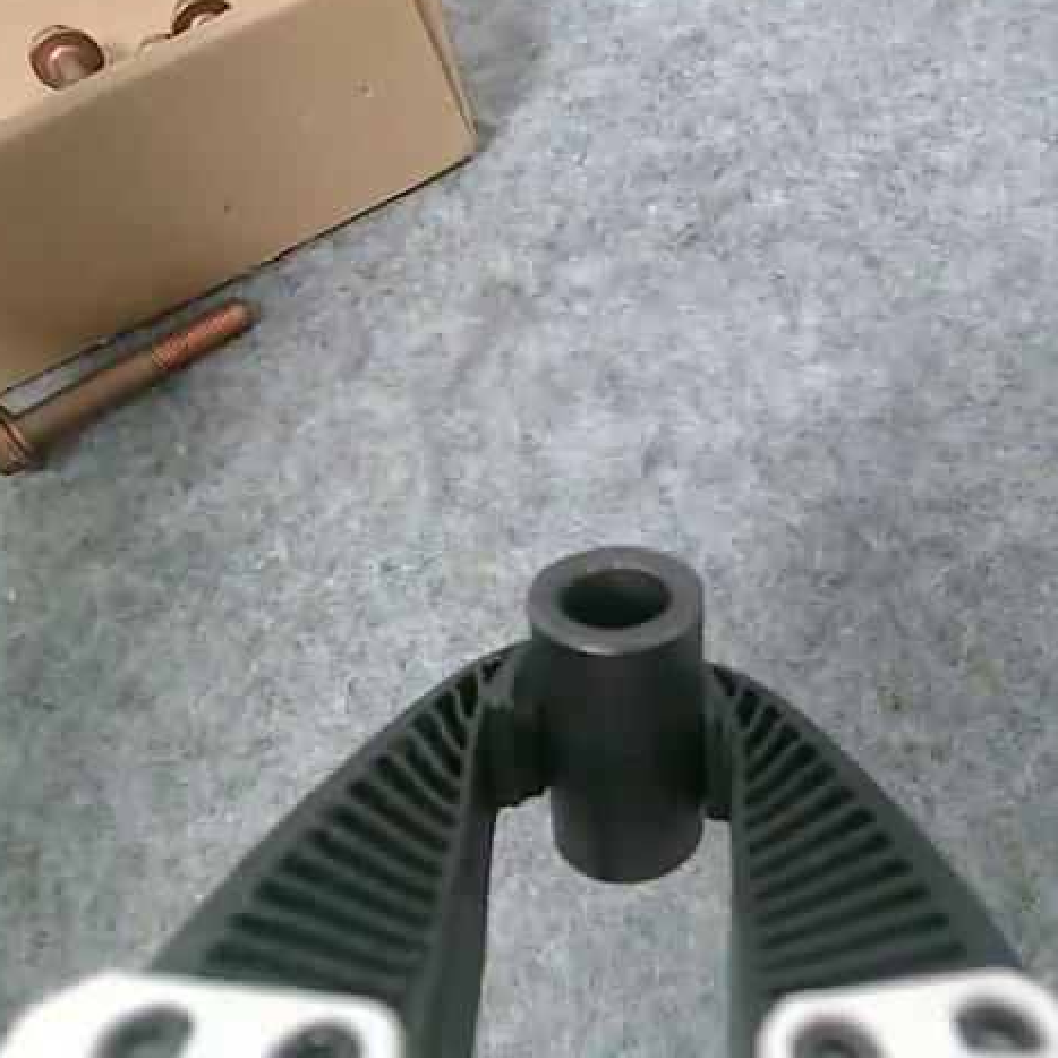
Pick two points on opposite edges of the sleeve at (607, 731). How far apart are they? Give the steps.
Real span ≈ 4.2 cm
Endpoints: (605, 879), (610, 547)
Span in pixels = √((610 - 605)² + (879 - 547)²) = 332 px
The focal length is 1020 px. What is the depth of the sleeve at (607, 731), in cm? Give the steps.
Depth = focal length × real span / span in pixels = 1020 × 4.2 / 332 = 12.9 cm
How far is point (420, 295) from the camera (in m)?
0.28
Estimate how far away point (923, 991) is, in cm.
7.6
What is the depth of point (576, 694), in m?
0.12
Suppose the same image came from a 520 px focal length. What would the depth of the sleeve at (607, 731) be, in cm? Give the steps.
Depth = focal length × real span / span in pixels = 520 × 4.2 / 332 = 6.6 cm
